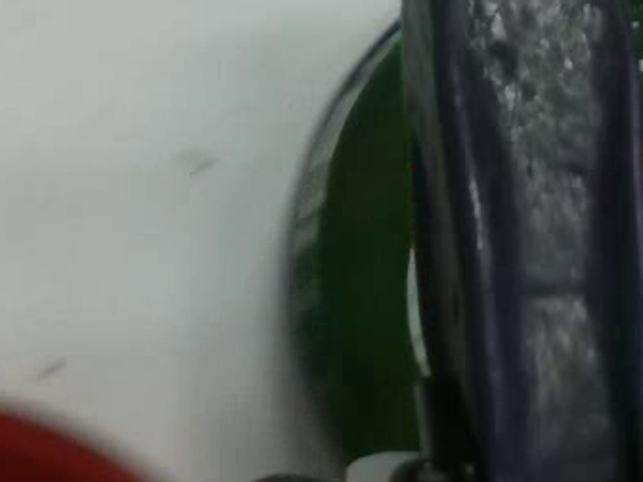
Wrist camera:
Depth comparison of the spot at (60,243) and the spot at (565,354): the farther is the spot at (60,243).
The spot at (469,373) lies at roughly fifteen centimetres from the camera.
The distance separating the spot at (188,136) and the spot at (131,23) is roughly five centimetres.
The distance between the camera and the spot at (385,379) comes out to thirty-one centimetres.
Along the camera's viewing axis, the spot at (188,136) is thirty-seven centimetres out.
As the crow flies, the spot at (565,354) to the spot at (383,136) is nineteen centimetres.
